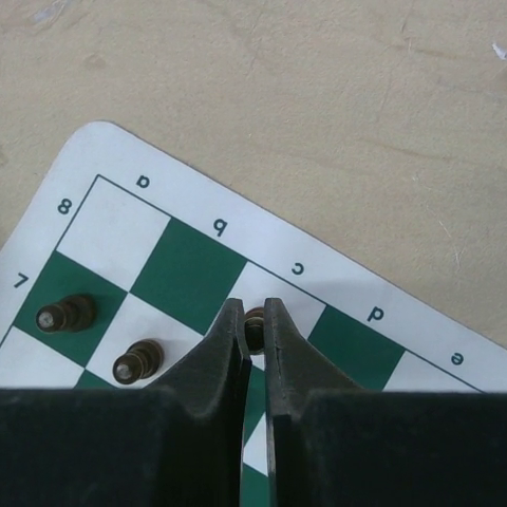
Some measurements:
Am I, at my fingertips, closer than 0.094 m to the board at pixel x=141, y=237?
Yes.
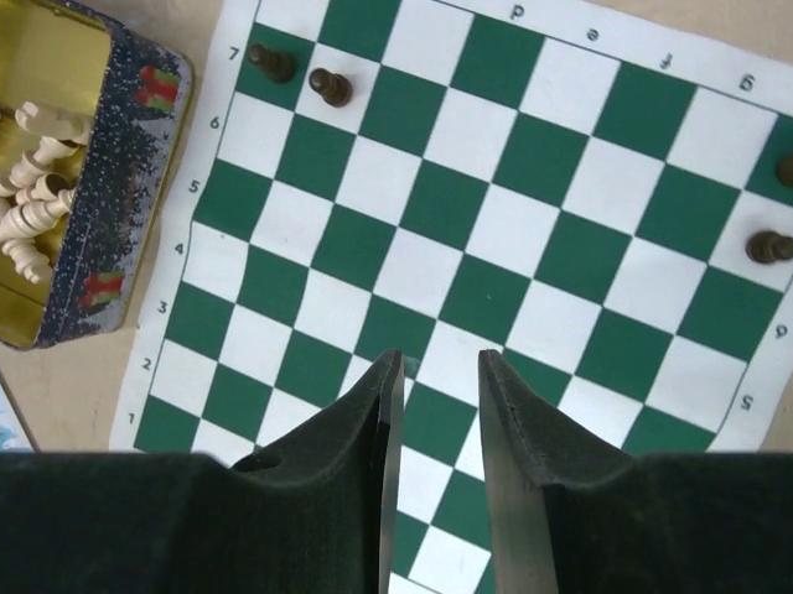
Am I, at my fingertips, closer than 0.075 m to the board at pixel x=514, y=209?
No.
